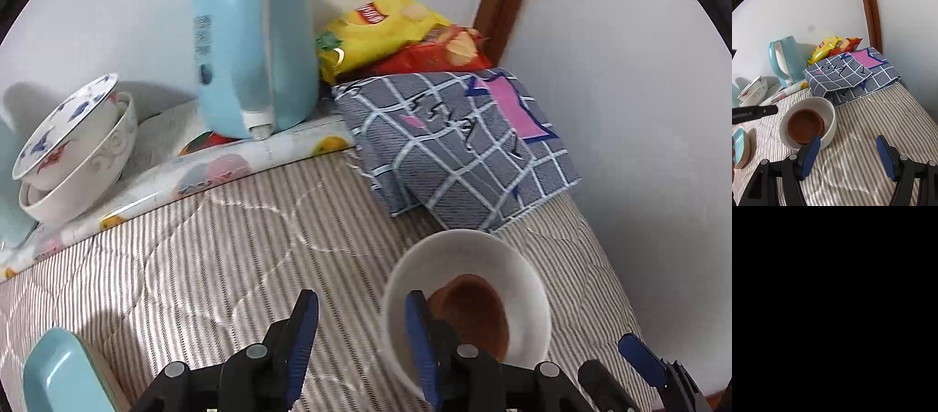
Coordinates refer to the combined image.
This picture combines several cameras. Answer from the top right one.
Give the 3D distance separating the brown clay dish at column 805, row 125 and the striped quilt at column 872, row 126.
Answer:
Just about 5 in.
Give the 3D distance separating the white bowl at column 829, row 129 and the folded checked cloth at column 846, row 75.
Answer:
Just about 8 in.
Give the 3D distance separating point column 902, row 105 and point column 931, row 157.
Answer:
Just about 6 in.
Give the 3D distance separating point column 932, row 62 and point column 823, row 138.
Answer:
Just about 15 in.
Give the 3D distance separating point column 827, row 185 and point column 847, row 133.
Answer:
Just about 5 in.
